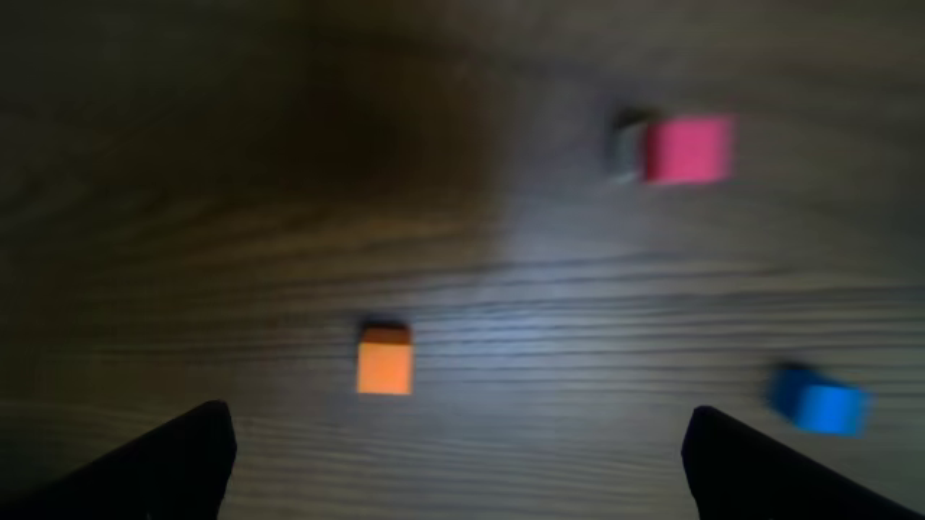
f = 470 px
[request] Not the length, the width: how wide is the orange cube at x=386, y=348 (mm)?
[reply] 26mm.
